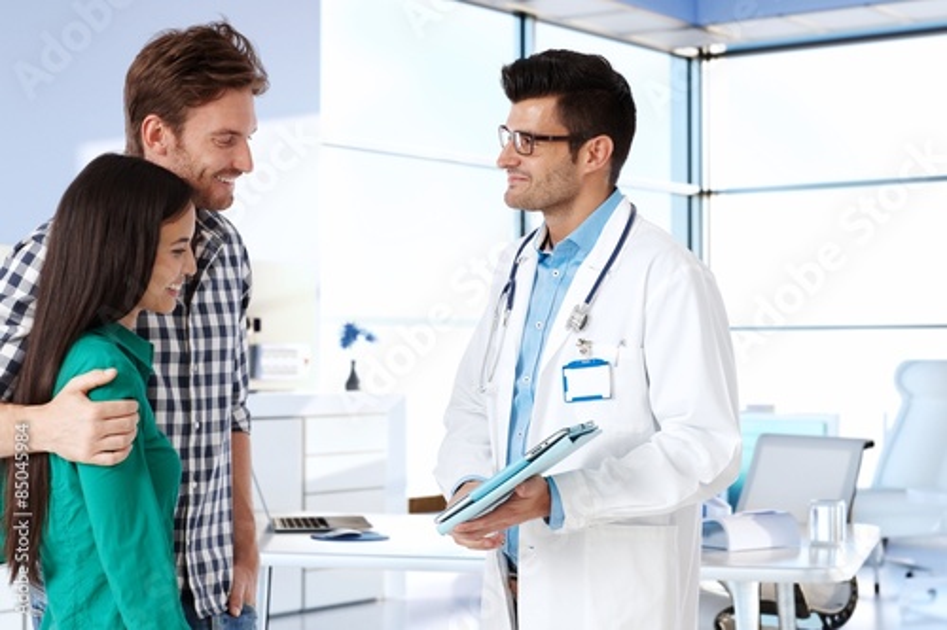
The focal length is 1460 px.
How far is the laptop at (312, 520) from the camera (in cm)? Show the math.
Endpoints: (253, 482), (371, 528)
Physical size ≈ 34.2 cm
Apparent size = √((371 − 253)² + (528 − 482)²) = 127 px
Distance from the camera = focal length × physical size / apparent size = 1460 × 34.2 / 127 = 393.2 cm
